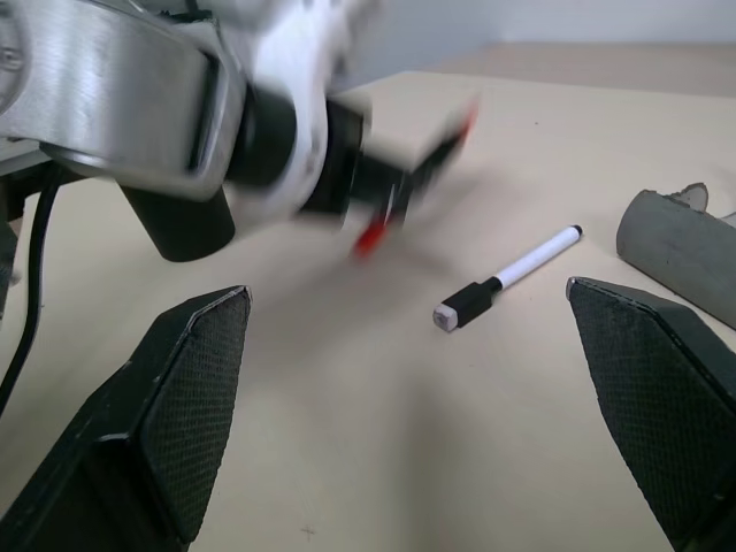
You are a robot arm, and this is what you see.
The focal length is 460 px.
<question>farther from camera: the point at (473, 473) or the point at (67, 439)?</question>
<answer>point at (473, 473)</answer>
<question>Calculate the distance from the point at (305, 194) to the point at (445, 140). [centimeters] Round it. Digits only.</question>
<answer>11</answer>
<question>Ranking the point at (173, 278) and the point at (305, 194) by distance from the camera, which comes out farther?</question>
<answer>point at (173, 278)</answer>
<question>Is the point at (445, 140) nearer the camera than the point at (487, 355) is?</question>
<answer>No.</answer>
<question>How far into the scene is the point at (708, 505), counting from the camera? [centimeters] Round it. Digits only.</question>
<answer>6</answer>
